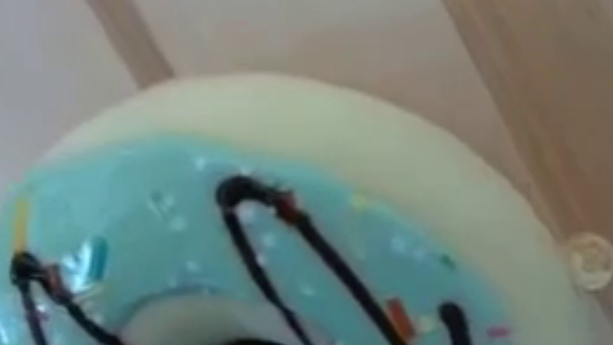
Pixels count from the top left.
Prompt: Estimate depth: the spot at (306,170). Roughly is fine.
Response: 8 cm.

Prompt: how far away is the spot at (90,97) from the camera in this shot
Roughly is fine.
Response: 12 cm.

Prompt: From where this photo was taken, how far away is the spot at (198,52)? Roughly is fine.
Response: 11 cm.

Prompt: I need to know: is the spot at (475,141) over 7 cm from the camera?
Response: Yes.

